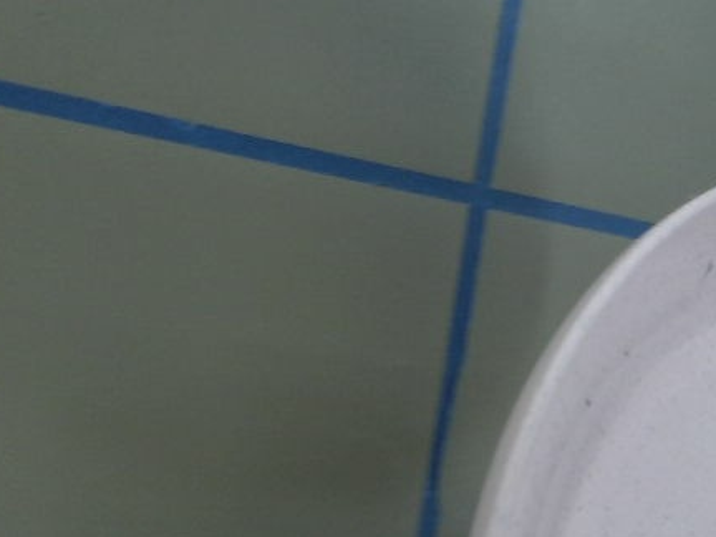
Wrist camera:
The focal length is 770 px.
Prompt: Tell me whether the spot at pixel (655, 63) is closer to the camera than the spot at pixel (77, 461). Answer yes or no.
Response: No.

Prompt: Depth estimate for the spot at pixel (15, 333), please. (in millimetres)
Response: About 302 millimetres.

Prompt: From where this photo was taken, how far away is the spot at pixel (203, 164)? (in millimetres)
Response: About 320 millimetres.

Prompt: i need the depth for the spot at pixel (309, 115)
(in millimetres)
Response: About 332 millimetres.

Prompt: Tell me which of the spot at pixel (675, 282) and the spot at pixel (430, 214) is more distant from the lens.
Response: The spot at pixel (430, 214).

